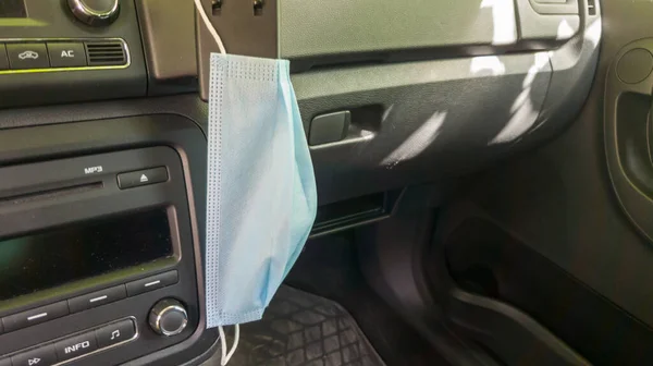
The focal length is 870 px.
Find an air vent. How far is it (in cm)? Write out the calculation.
Position in the image: (106, 53)
Endpoints: (86, 52), (126, 56)
Apparent span = √((126 − 86)² + (56 − 52)²) = 40 px
Actual span ≈ 2.5 cm
Distance = focal length × actual span / apparent span = 870 × 2.5 / 40 = 54.4 cm
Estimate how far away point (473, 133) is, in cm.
77.9
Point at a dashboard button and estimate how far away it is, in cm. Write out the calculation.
Position in the image: (97, 299)
Endpoints: (69, 306), (125, 290)
Apparent span = √((125 − 69)² + (306 − 290)²) = 58 px
Actual span ≈ 4.1 cm
Distance = focal length × actual span / apparent span = 870 × 4.1 / 58 = 61.5 cm
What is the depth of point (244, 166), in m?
0.561
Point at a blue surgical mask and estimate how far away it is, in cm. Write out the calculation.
Position in the image: (253, 186)
Endpoints: (246, 321), (257, 58)
Apparent span = √((257 − 246)² + (321 − 58)²) = 263 px
Actual span ≈ 17.3 cm
Distance = focal length × actual span / apparent span = 870 × 17.3 / 263 = 57.2 cm
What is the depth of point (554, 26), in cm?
75.4
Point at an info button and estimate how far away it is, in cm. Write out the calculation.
Position in the image: (75, 346)
Endpoints: (57, 352), (95, 340)
Apparent span = √((95 − 57)² + (352 − 340)²) = 40 px
Actual span ≈ 2.8 cm
Distance = focal length × actual span / apparent span = 870 × 2.8 / 40 = 60.9 cm
